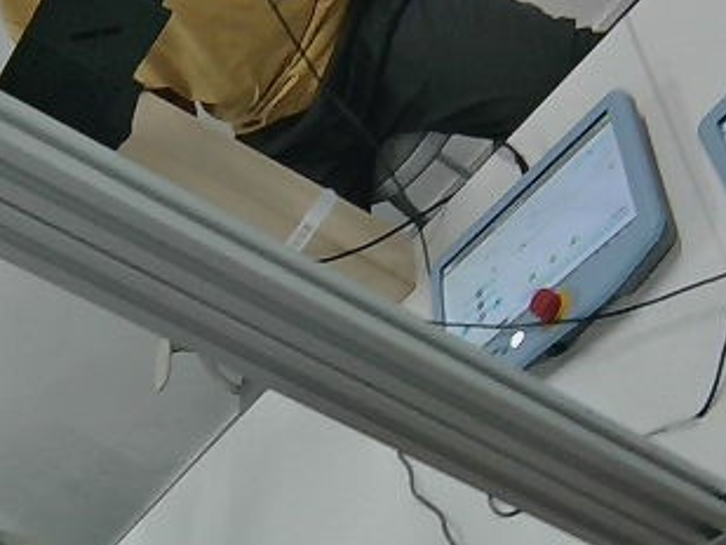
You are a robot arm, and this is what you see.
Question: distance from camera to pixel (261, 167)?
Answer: It's about 1286 mm away.

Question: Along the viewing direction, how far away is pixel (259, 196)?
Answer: About 1261 mm.

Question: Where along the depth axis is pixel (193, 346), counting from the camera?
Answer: It's 492 mm away.

